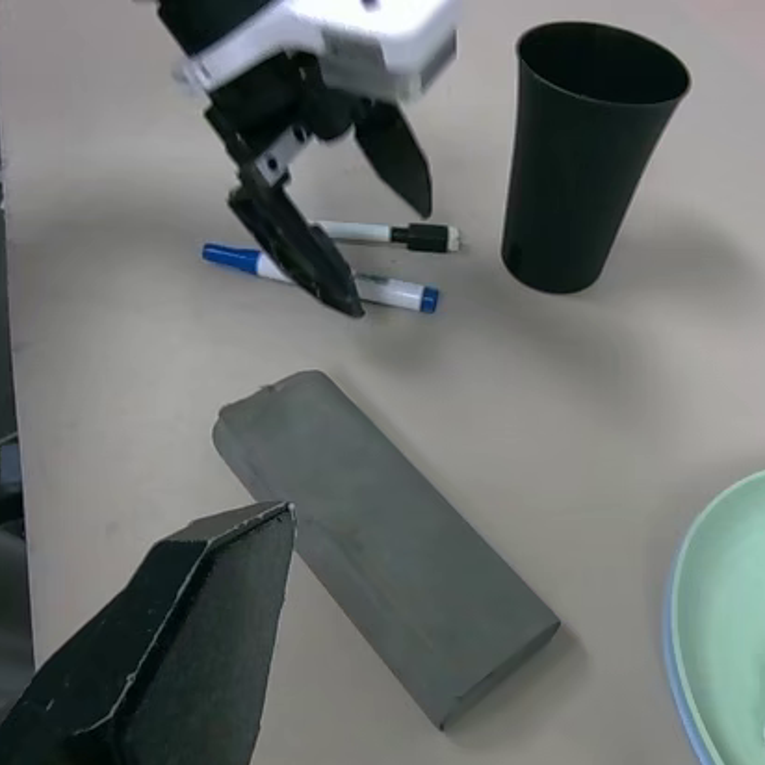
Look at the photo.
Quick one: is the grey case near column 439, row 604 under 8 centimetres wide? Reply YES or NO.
YES

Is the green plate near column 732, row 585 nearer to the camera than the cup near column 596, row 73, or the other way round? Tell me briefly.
I'd say the green plate.

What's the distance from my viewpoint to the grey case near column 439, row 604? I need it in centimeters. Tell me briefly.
I'd estimate 26.1 centimetres.

